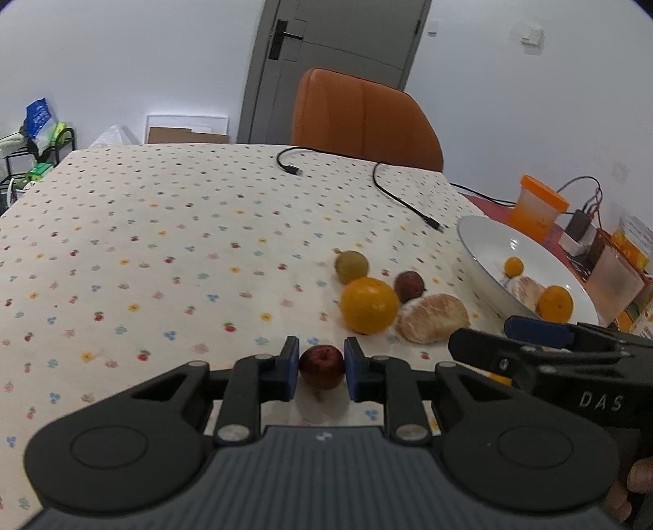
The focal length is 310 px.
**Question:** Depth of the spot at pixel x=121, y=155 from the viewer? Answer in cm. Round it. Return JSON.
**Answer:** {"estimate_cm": 34}

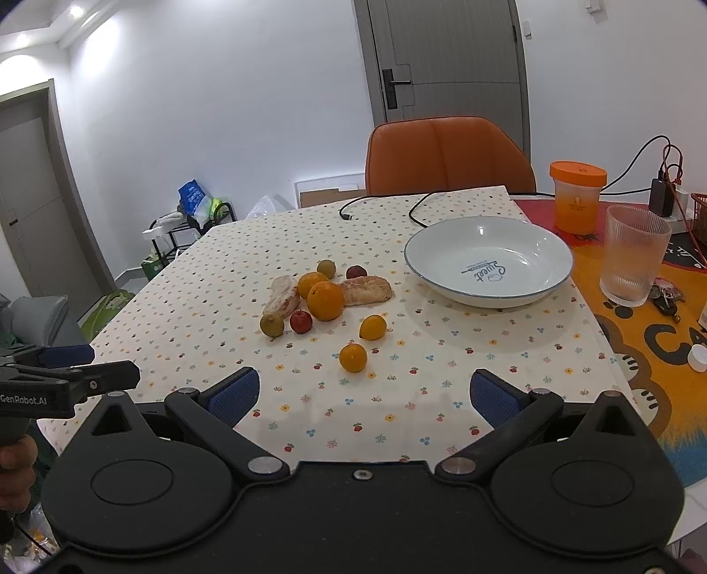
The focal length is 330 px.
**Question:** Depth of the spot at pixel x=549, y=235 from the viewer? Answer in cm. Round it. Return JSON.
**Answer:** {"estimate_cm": 37}

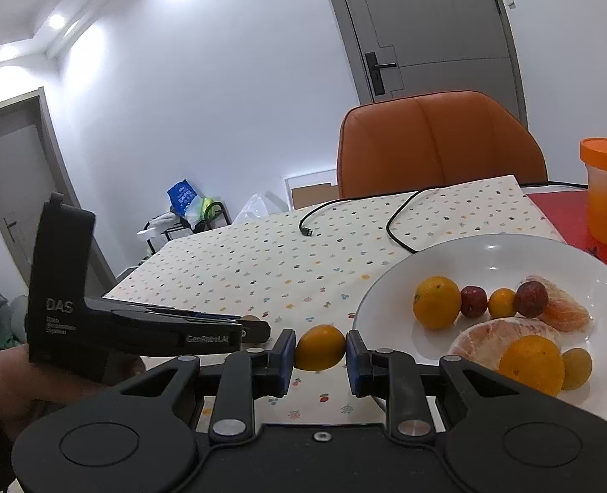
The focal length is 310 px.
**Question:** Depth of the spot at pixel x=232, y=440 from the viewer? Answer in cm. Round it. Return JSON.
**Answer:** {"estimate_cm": 5}

